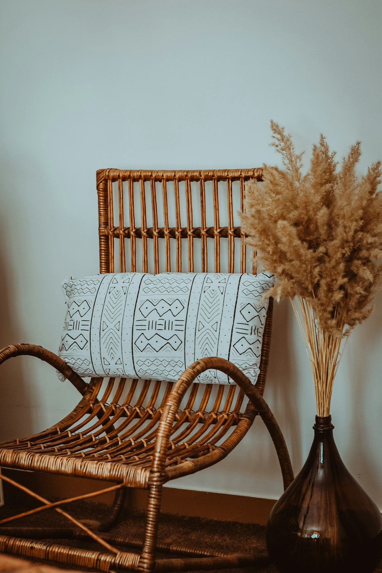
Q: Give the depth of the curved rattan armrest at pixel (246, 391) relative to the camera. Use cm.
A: 211.7 cm
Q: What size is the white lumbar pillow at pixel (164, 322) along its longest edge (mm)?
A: 570 mm
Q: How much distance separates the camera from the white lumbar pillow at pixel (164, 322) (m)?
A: 2.293 m
